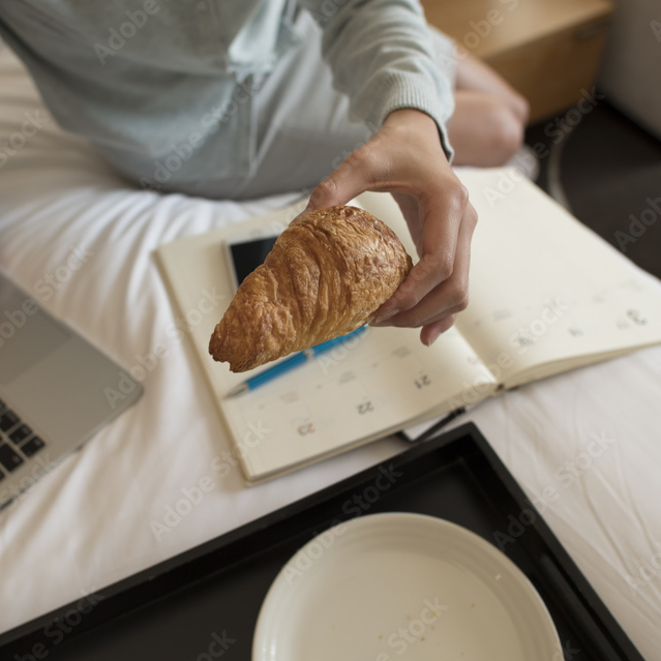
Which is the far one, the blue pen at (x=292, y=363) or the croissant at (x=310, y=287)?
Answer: Of the pair the blue pen at (x=292, y=363) and the croissant at (x=310, y=287), the one farther out is the blue pen.
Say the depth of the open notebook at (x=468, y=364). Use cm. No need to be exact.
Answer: The open notebook at (x=468, y=364) appears at a camera distance of 55 cm.
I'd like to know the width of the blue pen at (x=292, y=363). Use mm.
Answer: The blue pen at (x=292, y=363) is roughly 9 mm across.
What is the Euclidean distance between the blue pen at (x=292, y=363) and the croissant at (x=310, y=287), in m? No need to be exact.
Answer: The straight-line distance between the blue pen at (x=292, y=363) and the croissant at (x=310, y=287) is 0.18 m.
